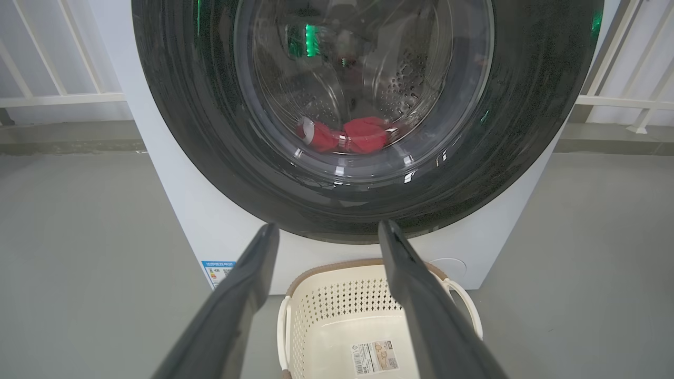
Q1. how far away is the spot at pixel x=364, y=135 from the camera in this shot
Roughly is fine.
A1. Around 16 in.

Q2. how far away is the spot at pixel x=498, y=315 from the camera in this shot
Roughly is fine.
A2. Around 20 in.

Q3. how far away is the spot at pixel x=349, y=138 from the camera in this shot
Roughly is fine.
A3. Around 16 in.

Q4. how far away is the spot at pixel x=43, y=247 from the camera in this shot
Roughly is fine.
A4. Around 25 in.

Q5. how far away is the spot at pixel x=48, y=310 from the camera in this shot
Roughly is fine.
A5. Around 20 in.

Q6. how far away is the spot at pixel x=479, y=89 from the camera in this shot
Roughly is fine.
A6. Around 12 in.

